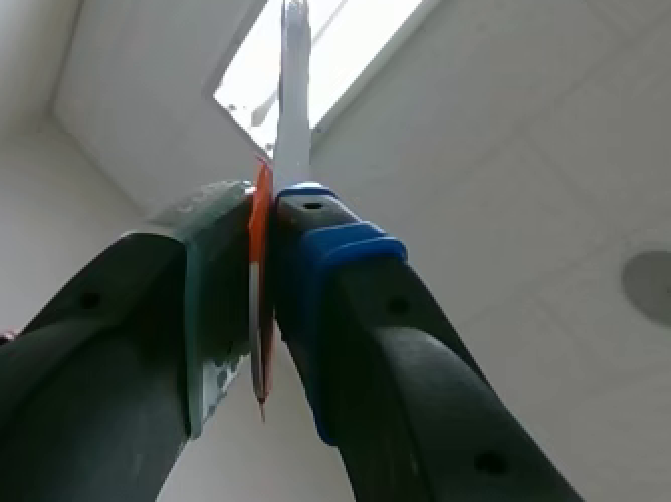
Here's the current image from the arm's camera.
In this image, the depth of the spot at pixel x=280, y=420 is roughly 2.63m.
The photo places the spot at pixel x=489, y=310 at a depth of 1.93m.
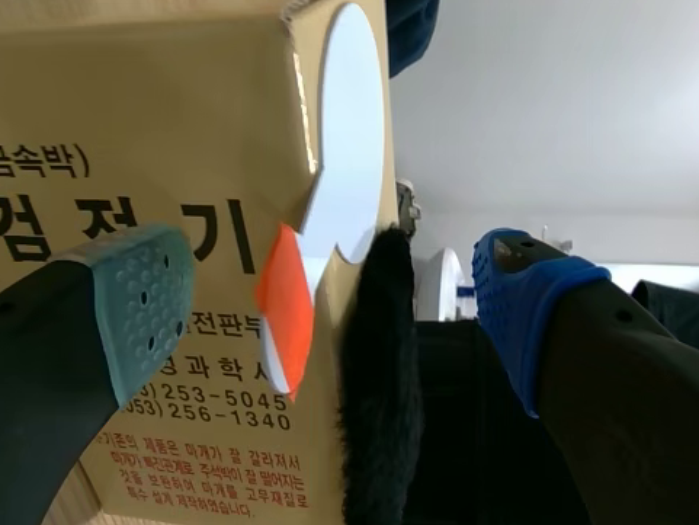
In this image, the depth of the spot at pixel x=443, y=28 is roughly 1.35m.
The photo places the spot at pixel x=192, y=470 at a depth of 0.19m.
